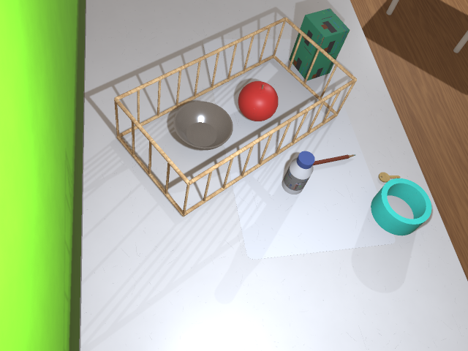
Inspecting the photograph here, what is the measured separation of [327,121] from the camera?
996mm

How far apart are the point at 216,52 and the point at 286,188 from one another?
294mm

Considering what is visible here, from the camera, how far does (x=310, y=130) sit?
963 millimetres

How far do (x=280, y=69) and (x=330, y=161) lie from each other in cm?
26.1

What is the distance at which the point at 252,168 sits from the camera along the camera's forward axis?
0.898 meters

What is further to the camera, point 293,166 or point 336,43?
point 336,43

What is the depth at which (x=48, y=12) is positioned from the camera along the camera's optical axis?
657mm

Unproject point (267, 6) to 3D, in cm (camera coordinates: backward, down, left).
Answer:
(-118.0, -42.7, -8.4)

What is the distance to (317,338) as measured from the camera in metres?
0.753

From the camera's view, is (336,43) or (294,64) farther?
(294,64)

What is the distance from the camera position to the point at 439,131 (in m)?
1.991

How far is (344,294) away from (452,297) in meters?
0.201

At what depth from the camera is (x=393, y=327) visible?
784 millimetres

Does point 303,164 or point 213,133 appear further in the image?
point 213,133

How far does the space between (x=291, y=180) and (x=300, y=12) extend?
0.540 metres

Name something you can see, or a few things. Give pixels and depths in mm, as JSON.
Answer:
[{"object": "bottle", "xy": [298, 173], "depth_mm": 836}, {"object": "pen", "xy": [332, 159], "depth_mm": 943}]

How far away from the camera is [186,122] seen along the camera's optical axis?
0.928m

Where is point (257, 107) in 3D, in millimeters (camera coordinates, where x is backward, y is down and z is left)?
(-916, -132, -45)
